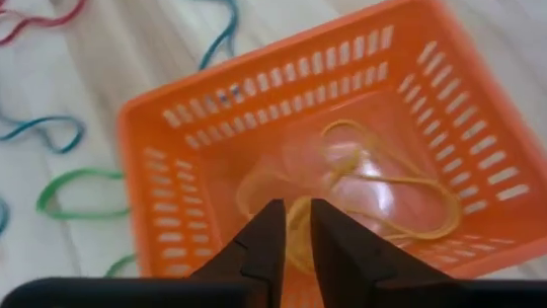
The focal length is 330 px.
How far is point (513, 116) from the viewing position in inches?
4.83

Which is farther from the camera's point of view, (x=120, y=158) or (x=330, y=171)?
(x=120, y=158)

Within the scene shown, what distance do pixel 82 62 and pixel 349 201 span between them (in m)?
0.216

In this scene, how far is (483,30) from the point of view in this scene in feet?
0.648

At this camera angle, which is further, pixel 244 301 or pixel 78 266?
pixel 78 266

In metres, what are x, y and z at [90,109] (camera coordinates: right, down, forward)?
(-0.127, -0.031, 0.226)

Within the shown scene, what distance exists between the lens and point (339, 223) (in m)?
0.086

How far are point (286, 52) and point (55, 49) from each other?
8.05 inches

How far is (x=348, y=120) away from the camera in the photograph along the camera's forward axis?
0.190 meters

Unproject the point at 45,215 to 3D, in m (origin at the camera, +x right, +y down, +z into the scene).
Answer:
(-0.146, 0.039, 0.206)

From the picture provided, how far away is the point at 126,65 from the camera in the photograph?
23.4 cm

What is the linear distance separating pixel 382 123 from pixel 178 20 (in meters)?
0.161

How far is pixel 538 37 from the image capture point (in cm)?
19.1

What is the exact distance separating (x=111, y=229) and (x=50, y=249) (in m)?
0.042

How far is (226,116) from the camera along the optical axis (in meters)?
0.176

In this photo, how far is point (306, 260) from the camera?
6.61 inches

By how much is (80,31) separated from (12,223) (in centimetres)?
14.8

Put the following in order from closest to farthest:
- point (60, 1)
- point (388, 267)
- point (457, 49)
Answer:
point (388, 267)
point (457, 49)
point (60, 1)

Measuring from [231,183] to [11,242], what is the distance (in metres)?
0.148

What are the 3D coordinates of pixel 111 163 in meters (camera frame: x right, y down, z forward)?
(-0.104, 0.006, 0.210)

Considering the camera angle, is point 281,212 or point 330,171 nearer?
point 281,212

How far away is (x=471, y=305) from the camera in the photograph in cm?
3.7

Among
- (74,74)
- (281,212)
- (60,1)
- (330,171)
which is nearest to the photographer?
(281,212)
